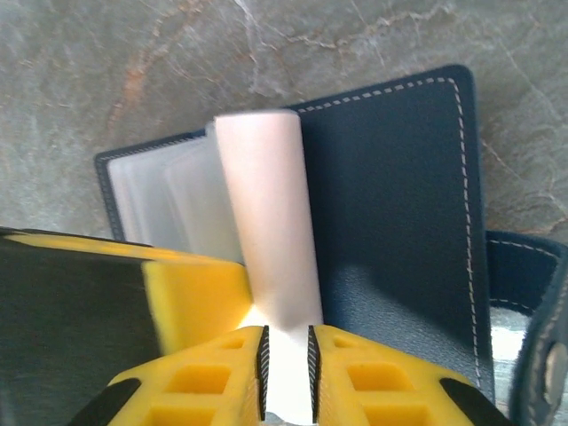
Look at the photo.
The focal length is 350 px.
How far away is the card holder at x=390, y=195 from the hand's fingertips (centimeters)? 5.1 cm
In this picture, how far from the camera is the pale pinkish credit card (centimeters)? 10.3 cm
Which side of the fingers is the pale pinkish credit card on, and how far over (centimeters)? 0.7 cm left
